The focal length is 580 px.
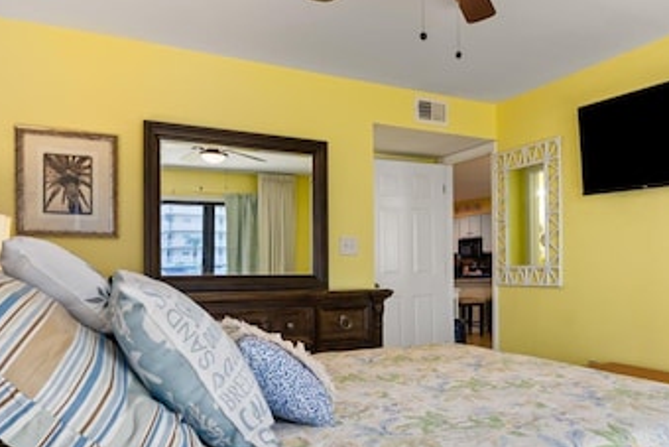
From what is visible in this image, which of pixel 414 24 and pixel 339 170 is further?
pixel 339 170

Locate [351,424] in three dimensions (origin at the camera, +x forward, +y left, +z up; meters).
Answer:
(1.32, -0.04, -0.46)

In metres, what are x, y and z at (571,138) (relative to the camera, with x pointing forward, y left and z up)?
(3.96, -1.67, 0.60)

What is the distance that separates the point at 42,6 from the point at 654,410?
344cm

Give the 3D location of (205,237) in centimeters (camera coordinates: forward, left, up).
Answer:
(386, 77, -10)

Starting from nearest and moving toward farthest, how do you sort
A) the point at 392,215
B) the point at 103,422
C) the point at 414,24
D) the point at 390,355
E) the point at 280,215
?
the point at 103,422
the point at 390,355
the point at 414,24
the point at 280,215
the point at 392,215

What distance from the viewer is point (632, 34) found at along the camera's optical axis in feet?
10.7

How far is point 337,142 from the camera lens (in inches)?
169

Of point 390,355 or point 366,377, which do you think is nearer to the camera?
point 366,377

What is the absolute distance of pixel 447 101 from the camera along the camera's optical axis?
15.2 ft

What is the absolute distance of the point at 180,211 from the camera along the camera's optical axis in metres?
3.83

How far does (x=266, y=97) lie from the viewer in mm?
4121

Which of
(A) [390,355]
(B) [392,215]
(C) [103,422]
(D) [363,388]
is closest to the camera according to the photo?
(C) [103,422]

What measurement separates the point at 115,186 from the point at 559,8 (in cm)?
269

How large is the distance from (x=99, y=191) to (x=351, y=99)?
5.76 ft

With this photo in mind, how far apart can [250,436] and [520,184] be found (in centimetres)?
384

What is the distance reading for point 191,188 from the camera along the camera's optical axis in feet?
12.7

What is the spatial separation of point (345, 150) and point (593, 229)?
1835mm

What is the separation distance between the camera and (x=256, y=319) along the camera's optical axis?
3.65 m

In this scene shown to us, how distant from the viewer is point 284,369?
1.32 meters

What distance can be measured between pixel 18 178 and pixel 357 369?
8.06ft

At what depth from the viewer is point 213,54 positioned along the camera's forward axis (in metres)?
3.99
